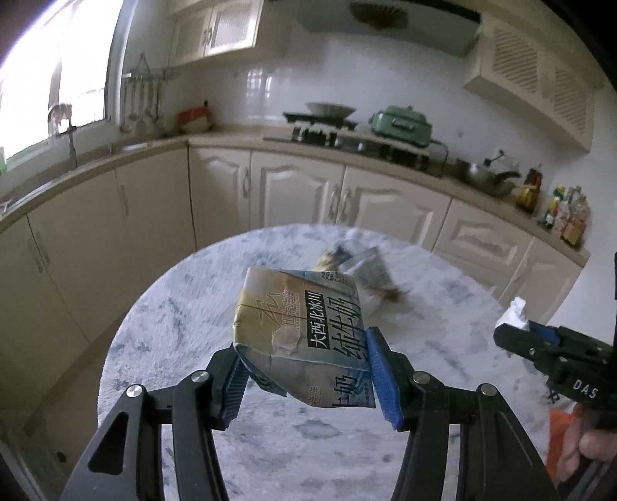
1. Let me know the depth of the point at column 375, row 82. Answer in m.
1.037 m
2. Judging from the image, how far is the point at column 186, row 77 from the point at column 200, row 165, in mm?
985 mm
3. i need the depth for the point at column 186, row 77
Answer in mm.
1231 mm
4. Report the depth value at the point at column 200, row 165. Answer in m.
1.064 m
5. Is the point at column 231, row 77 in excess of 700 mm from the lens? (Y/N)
Y
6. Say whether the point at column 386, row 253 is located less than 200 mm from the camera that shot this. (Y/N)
N
